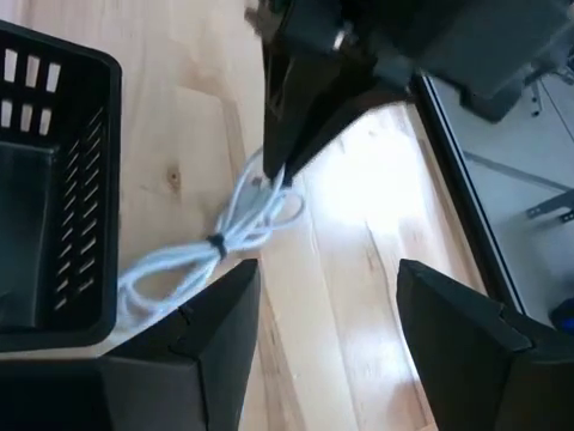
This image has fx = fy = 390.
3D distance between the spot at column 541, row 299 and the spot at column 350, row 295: 238.5 centimetres
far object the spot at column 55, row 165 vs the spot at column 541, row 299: The spot at column 541, row 299
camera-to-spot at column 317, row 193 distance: 27.3 centimetres
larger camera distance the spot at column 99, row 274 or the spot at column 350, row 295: The spot at column 350, row 295
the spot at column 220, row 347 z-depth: 6.7 centimetres
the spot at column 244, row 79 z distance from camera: 28.1 centimetres
